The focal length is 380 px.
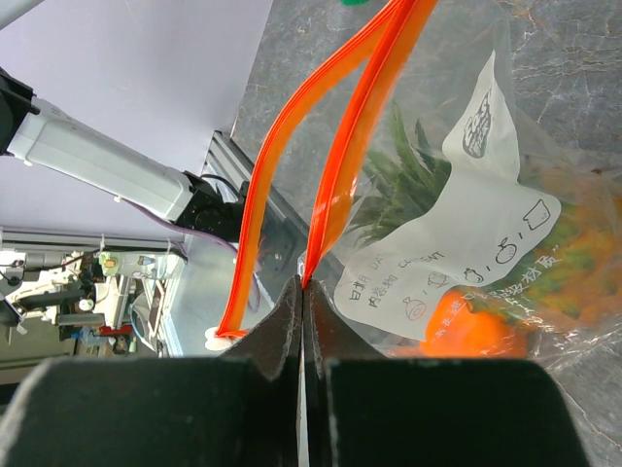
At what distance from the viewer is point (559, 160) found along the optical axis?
0.918 feet

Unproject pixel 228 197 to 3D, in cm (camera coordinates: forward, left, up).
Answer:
(74.0, 15.6, 7.3)

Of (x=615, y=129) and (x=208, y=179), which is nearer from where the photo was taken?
(x=615, y=129)

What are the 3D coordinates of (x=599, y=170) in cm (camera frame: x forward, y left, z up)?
(26.1, -20.2, 4.4)

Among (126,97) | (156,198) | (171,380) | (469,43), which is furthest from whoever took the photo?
(126,97)

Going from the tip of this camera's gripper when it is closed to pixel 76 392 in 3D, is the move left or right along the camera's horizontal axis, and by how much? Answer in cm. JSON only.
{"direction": "left", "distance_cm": 1.8}

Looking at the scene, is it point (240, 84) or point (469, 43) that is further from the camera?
point (240, 84)

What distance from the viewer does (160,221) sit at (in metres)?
0.516

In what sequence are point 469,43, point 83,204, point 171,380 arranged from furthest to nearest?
point 83,204 → point 469,43 → point 171,380

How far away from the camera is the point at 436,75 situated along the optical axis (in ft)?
1.225

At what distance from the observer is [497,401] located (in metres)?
0.031

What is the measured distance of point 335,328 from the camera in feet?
0.312

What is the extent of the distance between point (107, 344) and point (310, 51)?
184.00 inches

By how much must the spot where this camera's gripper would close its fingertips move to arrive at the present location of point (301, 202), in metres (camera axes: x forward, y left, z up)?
(0.395, 0.009, 0.066)

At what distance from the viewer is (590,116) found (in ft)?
0.878

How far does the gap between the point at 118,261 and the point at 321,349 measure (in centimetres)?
91.3

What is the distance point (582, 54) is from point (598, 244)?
0.480ft

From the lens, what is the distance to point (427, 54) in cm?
38.5

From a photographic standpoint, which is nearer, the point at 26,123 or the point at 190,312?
the point at 26,123

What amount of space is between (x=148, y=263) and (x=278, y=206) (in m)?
0.492

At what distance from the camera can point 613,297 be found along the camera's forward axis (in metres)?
0.235

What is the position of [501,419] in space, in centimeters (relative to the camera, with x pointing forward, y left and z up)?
(3.0, -1.6, -1.5)

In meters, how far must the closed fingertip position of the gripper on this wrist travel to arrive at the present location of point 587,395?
0.236

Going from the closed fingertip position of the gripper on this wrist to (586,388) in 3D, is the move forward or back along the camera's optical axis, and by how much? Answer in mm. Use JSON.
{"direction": "forward", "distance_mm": 108}

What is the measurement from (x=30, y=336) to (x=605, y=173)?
5290 millimetres

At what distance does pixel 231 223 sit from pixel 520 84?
0.386 m

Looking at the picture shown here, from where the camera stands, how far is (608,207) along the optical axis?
246 millimetres
